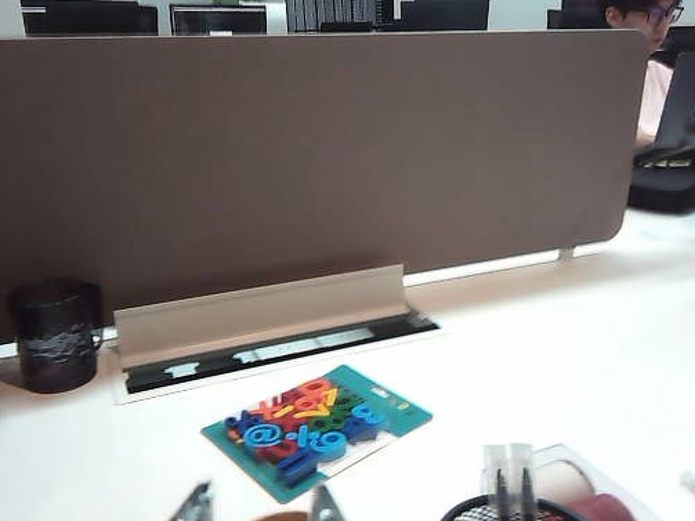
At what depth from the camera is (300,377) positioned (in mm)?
663

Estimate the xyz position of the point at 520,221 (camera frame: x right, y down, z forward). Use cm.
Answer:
(25.4, -5.7, 93.4)

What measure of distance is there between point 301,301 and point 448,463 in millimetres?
311

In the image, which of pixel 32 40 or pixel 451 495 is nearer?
pixel 451 495

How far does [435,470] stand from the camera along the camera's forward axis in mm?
522

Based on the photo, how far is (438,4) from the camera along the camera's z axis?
14.493 ft

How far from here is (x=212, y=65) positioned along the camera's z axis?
2.223 feet

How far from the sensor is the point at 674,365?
0.687m

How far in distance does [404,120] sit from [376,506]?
0.486 meters

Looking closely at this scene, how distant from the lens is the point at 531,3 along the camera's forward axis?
4899 millimetres

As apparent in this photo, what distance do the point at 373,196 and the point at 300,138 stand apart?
130 millimetres

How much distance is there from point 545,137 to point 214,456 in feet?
2.083

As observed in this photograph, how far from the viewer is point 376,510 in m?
0.478

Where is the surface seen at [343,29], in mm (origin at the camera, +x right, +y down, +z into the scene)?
(-28, -1520, 4134)

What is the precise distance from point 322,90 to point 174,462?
0.443 m

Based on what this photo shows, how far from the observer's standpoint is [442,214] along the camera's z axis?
2.859ft

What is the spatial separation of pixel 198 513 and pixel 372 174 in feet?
2.399

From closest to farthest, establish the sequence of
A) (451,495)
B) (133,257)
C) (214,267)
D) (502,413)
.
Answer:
1. (451,495)
2. (502,413)
3. (133,257)
4. (214,267)

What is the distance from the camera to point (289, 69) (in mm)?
715

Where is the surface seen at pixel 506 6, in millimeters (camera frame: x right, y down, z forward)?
(1227, -1970, 4928)

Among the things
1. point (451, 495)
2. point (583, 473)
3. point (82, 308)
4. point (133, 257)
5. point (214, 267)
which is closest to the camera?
point (583, 473)

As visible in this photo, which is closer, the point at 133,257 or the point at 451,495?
the point at 451,495

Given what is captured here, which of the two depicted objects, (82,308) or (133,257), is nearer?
(82,308)
